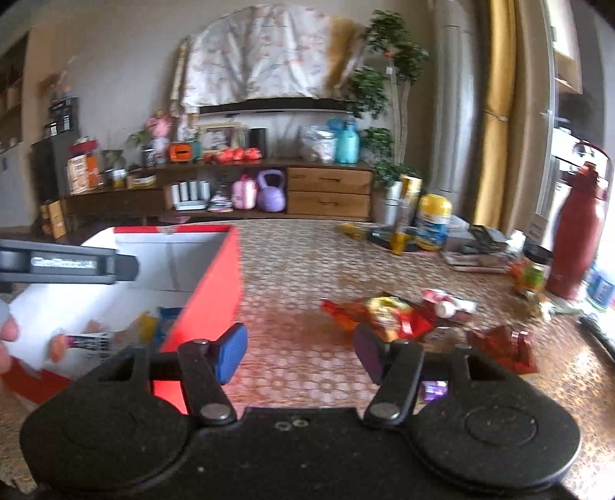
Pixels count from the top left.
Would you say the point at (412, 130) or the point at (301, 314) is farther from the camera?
the point at (412, 130)
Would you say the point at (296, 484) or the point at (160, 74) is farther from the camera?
the point at (160, 74)
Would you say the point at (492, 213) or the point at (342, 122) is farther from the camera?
the point at (342, 122)
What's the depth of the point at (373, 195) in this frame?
about 163 centimeters
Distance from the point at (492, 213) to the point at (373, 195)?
about 73 centimeters
